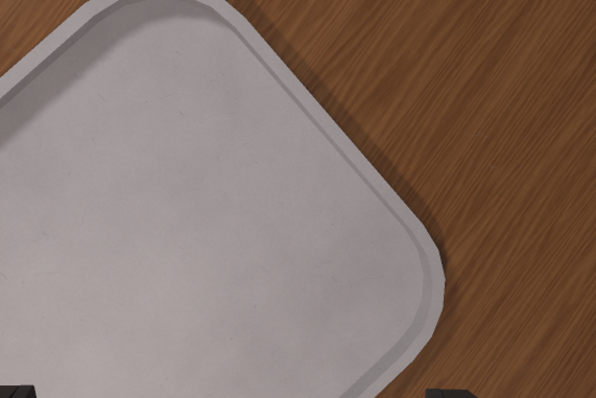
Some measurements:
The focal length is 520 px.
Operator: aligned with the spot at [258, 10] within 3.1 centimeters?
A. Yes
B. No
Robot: B
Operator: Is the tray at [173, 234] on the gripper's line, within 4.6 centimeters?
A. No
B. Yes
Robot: A
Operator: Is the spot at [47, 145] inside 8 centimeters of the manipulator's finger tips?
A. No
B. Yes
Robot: A
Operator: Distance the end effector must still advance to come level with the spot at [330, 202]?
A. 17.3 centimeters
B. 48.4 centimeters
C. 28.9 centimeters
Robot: A
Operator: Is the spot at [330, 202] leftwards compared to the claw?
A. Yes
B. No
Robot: B
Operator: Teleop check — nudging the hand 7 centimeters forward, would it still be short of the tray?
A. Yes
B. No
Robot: A
